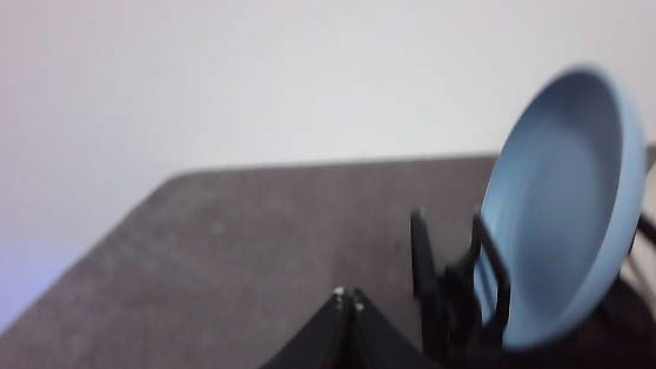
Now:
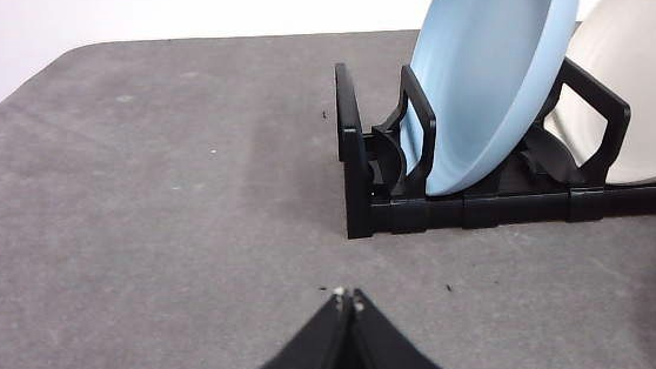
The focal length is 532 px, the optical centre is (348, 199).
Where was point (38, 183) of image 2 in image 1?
[141, 315]
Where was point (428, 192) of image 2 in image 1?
[505, 346]
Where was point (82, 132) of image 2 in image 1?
[180, 262]
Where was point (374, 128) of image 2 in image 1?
[447, 267]
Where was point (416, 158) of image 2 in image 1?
[491, 308]
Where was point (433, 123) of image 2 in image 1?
[507, 276]
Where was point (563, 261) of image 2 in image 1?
out of view
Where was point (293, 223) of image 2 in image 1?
hidden
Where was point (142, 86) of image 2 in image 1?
[232, 215]
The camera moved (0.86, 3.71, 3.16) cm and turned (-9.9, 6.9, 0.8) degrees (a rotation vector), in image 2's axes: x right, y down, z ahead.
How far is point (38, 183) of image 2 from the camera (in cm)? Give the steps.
Same point in image 1: (141, 315)
Lens distortion: small
Corrected for the turn = (141, 315) rotated by (9.9, -6.9, -0.8) degrees = (70, 228)
Disparity in y = 228 - 183 = 45 px
Pixels from centre = 228 - 199 = 29 px
Depth = (focal length * move down - pixels from centre * move ahead) / disparity = (532 * 3.71 - 29 * 3.16) / 45 = (1973.72 - 91.64) / 45 = 1882.08 / 45 = 41.8 cm
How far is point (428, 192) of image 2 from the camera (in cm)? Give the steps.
Same point in image 1: (505, 346)
Lens distortion: small
Corrected for the turn = (505, 346) rotated by (9.9, -6.9, -0.8) degrees = (435, 246)
Disparity in y = 246 - 192 = 54 px
Pixels from centre = 246 - 199 = 47 px
Depth = (focal length * move down - pixels from centre * move ahead) / disparity = (532 * 3.71 - 47 * 3.16) / 54 = (1973.72 - 148.52) / 54 = 1825.2 / 54 = 33.8 cm
